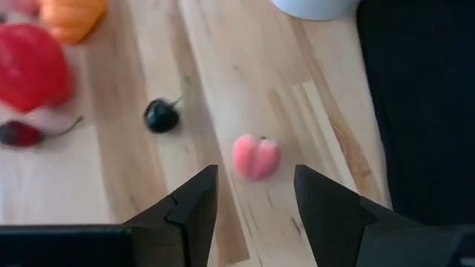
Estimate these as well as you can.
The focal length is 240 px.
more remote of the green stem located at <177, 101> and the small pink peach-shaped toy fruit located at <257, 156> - the green stem
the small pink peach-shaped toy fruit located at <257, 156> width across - 31 millimeters
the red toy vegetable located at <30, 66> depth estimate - 155 millimeters
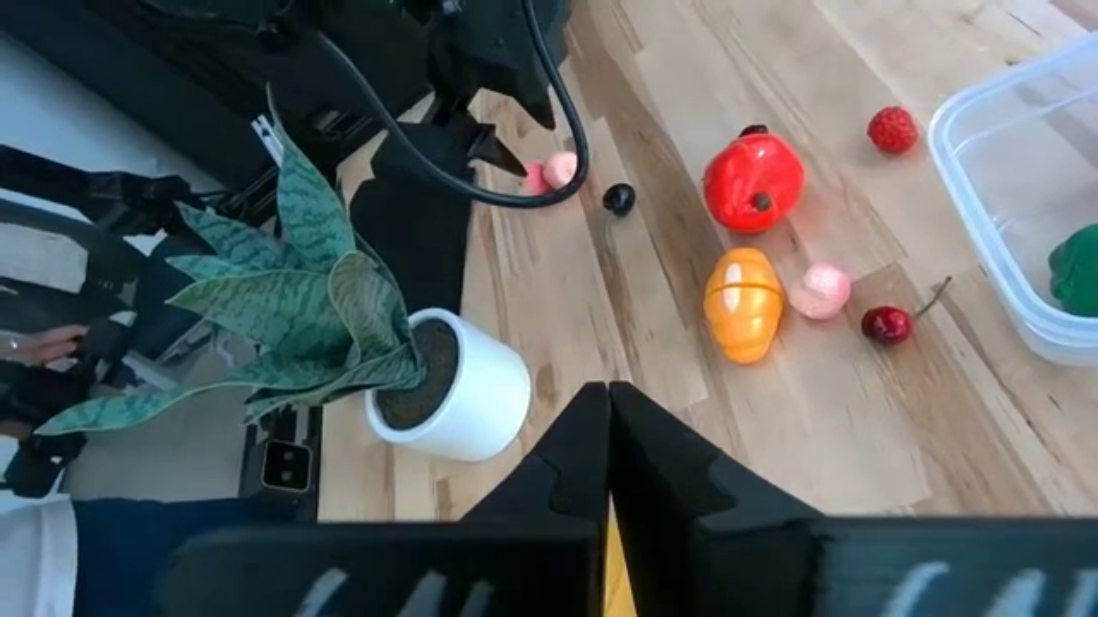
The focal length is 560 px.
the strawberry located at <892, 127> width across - 29 millimeters
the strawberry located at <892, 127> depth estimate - 327 millimeters
